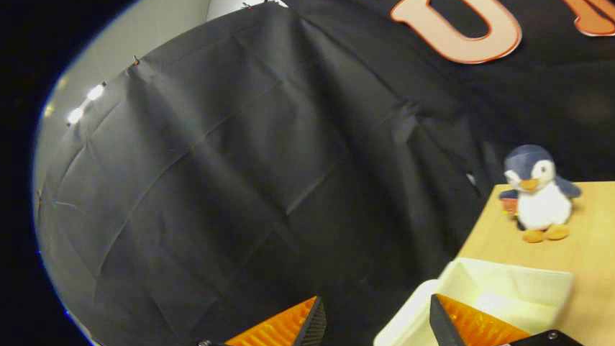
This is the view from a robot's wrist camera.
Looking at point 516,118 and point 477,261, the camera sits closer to point 477,261.
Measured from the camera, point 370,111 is 83 cm away.
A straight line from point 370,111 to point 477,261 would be 70 cm long.
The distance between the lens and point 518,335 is 5 cm.
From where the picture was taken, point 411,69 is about 68 cm away.
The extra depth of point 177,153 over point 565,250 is 50 cm.
